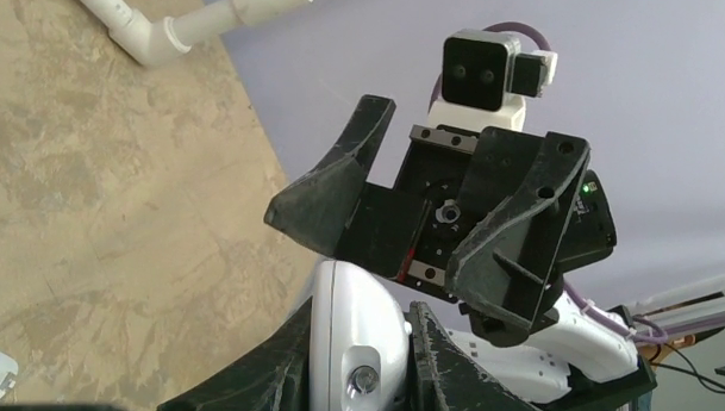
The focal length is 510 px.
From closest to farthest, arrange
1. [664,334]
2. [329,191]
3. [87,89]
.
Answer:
[329,191] → [87,89] → [664,334]

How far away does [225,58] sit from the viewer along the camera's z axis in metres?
0.667

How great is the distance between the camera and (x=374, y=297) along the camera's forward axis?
103 mm

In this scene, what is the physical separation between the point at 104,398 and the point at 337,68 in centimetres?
51.4

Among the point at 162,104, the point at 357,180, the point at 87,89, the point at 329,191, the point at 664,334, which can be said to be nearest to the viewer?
the point at 329,191

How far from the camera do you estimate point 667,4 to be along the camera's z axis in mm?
645

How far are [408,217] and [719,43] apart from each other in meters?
0.620

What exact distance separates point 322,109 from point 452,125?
1.486 feet

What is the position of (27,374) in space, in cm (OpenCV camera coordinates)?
(-19.2, 9.7, 30.1)

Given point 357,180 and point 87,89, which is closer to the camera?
point 357,180

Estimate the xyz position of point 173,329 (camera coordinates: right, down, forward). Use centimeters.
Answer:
(-15.3, 10.1, 42.1)

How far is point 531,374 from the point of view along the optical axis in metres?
0.486

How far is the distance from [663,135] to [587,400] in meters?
0.411

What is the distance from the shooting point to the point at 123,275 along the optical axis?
39.2 cm

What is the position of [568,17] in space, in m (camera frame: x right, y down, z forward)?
(0.273, -0.249, 0.666)

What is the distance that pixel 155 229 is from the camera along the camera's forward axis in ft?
1.444

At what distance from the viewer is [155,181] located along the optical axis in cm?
46.0

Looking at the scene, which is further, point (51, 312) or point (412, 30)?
point (412, 30)

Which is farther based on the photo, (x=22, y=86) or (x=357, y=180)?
(x=22, y=86)

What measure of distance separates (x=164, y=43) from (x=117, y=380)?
0.943ft

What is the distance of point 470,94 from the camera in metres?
0.310

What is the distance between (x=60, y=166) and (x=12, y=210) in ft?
0.181

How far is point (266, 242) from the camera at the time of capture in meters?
0.611
